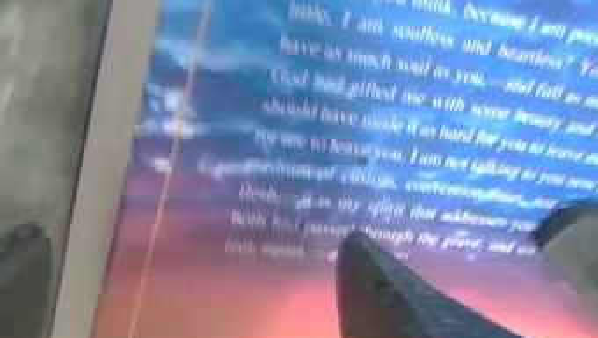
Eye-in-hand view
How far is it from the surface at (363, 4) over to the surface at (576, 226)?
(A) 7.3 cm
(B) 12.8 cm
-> (A) 7.3 cm
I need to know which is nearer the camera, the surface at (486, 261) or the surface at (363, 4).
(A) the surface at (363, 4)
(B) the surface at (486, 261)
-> (A) the surface at (363, 4)
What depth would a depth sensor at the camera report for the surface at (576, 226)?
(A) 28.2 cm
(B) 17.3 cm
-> (B) 17.3 cm
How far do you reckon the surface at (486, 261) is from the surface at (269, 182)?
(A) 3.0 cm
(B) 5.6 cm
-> (B) 5.6 cm
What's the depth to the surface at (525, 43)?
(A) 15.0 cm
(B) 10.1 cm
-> (A) 15.0 cm
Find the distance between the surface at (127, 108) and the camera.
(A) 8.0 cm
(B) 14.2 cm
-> (B) 14.2 cm
